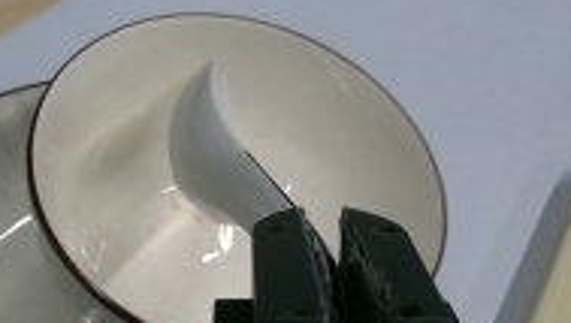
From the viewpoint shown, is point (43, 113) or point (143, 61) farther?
point (143, 61)

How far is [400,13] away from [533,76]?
0.08 metres

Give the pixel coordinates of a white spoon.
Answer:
[209, 146]

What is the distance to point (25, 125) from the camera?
223 mm

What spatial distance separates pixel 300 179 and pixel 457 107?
0.15 m

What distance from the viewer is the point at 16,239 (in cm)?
21.3

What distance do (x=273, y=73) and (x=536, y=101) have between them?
20.4 cm

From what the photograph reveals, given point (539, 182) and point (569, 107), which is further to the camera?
point (569, 107)

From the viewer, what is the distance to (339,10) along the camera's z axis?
36.1 centimetres

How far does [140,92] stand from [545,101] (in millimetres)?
249

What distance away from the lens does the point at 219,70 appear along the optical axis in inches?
8.32

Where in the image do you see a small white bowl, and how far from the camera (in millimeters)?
(80, 164), 190 millimeters

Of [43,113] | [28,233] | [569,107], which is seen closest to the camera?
[43,113]

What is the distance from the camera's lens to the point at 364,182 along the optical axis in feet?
0.69

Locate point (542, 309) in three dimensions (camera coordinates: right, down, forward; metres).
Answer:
(0.103, 0.060, 0.262)

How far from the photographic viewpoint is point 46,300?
204 mm

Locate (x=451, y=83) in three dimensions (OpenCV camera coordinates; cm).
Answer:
(8.7, -4.1, 35.2)

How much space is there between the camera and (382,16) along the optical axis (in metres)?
0.37

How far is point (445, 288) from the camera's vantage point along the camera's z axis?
0.27 meters
